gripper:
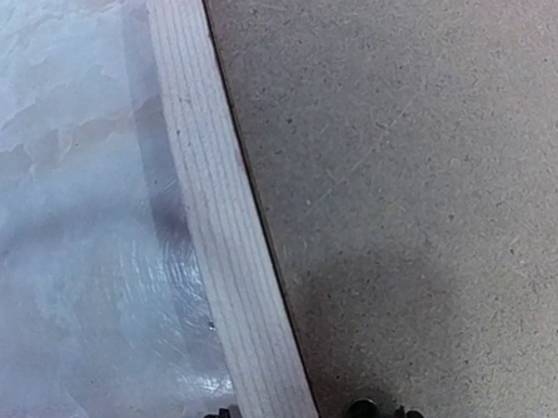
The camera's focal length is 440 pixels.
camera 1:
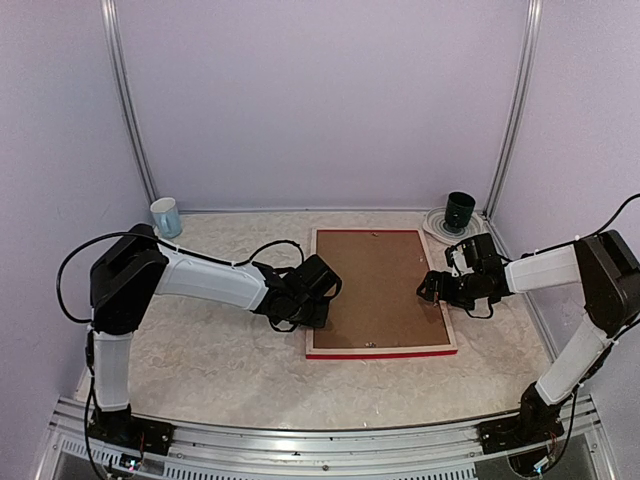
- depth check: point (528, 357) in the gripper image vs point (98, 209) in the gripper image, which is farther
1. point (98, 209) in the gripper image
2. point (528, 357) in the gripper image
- 1
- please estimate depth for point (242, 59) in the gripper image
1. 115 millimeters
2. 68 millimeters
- 1
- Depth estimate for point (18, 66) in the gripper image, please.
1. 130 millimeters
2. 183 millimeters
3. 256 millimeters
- 1
